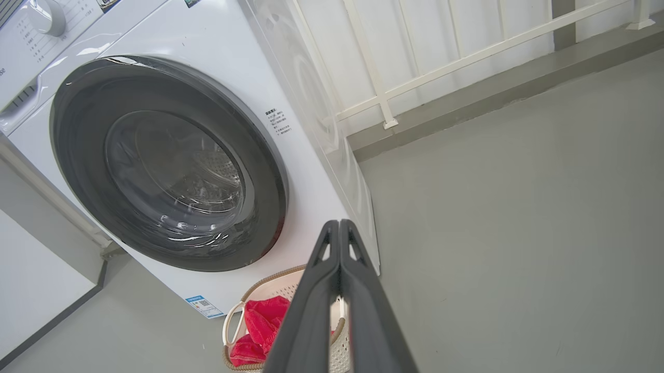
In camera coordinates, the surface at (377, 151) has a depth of 51.2 inches.
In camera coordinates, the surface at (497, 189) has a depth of 30.0 inches.
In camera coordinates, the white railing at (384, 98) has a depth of 49.3 inches.
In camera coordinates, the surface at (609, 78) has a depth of 36.5 inches.
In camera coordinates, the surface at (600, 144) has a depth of 27.9 inches.
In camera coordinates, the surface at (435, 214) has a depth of 31.4 inches.
